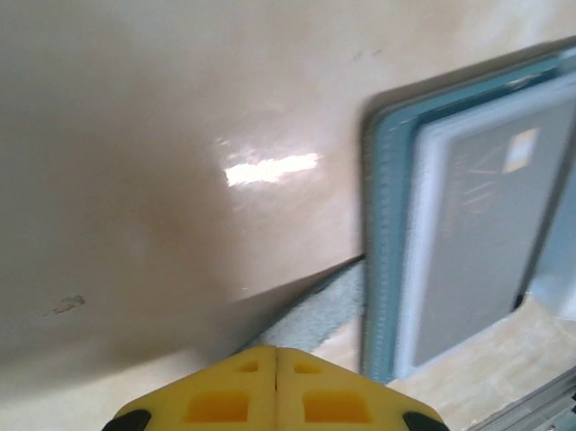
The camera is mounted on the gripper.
Prompt: dist the card holder at <382, 226> to point <424, 376>? Round it.
Response: 10 centimeters.

Prompt: Work out how far the card holder at <382, 226> is from the camera's viewpoint. Round it.
Response: 10 centimeters.

Prompt: Using depth, how far is point <221, 260> from point <55, 122>? Round it.
Response: 4 centimeters.

Prompt: how far is point <321, 41> from point <420, 427> in real life
Round it.
Response: 7 centimeters.

Prompt: Compute the norm of the vector from point <474, 424> to point <319, 201>. Round it.
Response: 22 centimeters.

